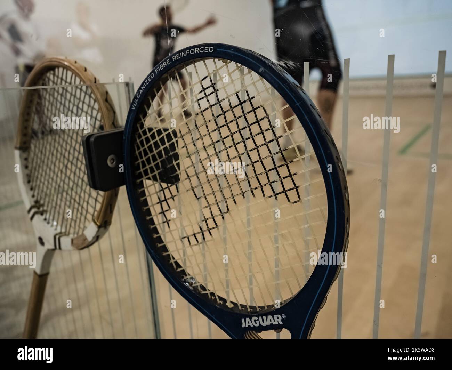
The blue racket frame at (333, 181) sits 0.582 metres from the camera.
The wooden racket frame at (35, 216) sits 0.873 metres from the camera.
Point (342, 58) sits 0.667 metres from the camera.
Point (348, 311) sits 1.040 metres from the camera.
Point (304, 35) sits 0.670 metres from the camera.
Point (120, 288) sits 0.941 metres from the camera.
